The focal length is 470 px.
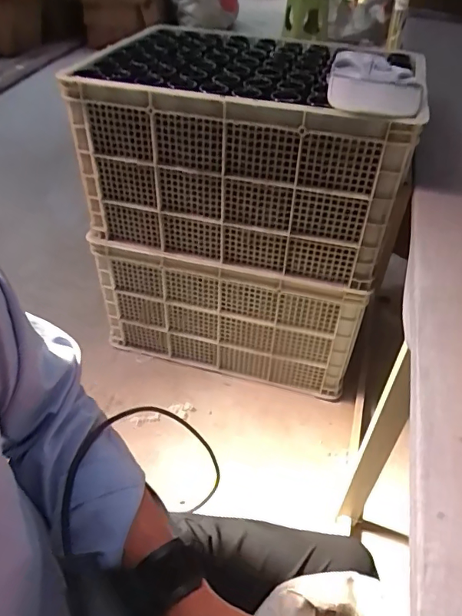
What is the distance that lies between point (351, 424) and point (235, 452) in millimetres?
359

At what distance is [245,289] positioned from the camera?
4.081 feet

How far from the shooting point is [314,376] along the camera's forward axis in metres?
1.40

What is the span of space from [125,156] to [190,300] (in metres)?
0.43

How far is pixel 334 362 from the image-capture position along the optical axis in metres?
1.33

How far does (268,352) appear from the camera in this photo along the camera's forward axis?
135.5 cm

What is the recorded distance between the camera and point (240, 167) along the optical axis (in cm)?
104.5

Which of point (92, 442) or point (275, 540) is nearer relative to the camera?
point (92, 442)

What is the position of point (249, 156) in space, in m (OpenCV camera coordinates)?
(0.041, -0.328, 1.014)

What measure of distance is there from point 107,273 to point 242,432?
60.0 centimetres

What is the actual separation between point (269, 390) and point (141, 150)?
0.74 meters

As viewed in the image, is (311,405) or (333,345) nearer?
(333,345)

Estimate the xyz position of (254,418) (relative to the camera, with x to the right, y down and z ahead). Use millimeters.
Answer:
(67, 316, 1344)

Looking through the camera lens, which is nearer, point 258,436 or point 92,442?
point 92,442

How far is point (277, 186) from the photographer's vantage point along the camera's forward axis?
102.0cm

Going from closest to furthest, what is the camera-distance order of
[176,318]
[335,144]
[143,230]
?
[335,144] → [143,230] → [176,318]

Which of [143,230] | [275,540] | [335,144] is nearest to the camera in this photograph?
[275,540]

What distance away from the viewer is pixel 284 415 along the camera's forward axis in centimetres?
132.1

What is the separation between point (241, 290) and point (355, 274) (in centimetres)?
29.9

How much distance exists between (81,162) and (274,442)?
35.61 inches

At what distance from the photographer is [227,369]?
1.47 m

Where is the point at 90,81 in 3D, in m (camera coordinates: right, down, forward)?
(-0.308, -0.494, 1.023)

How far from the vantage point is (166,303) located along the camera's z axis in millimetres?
1371
